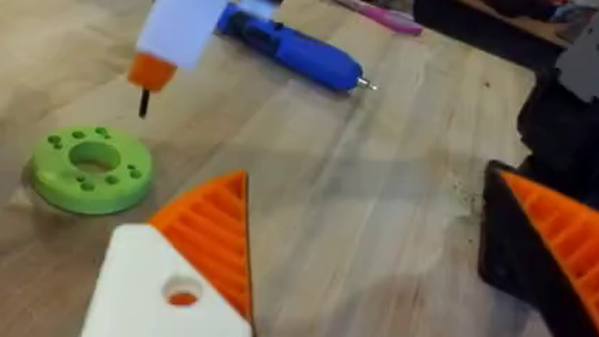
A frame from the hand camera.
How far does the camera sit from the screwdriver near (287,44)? Roughly 618 millimetres.
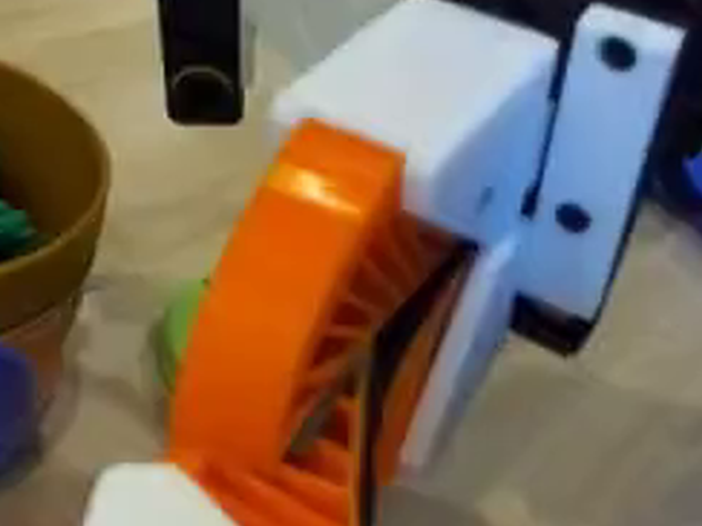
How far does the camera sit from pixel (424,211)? Roughly 163 millimetres.
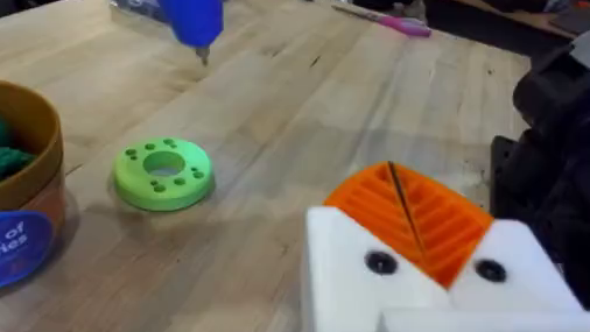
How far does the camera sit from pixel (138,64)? Roughly 566 millimetres.
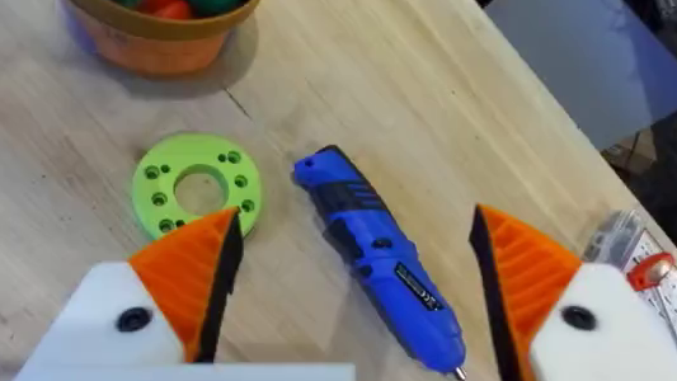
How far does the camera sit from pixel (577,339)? Roughly 110 millimetres.
